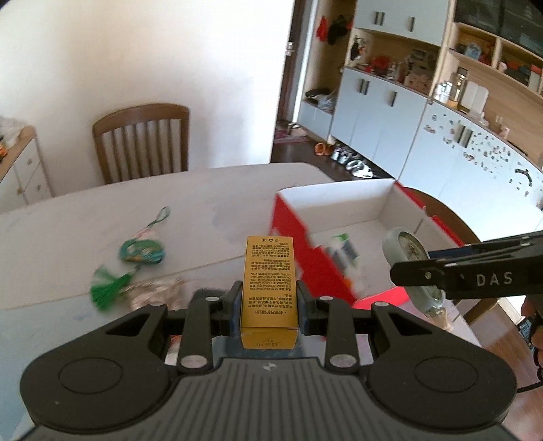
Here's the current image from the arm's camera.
What is the distance between the camera and the point at column 265, row 430 in m?
Answer: 0.037 m
From the point at column 265, row 430, how far is the table at column 210, row 204 in m?
Answer: 0.510 m
Quick one: depth of the yellow carton at column 270, row 275 in m?
Answer: 0.142 m
Could you estimate how far the table at column 210, row 204 is from the camera in m?
Answer: 0.525 m
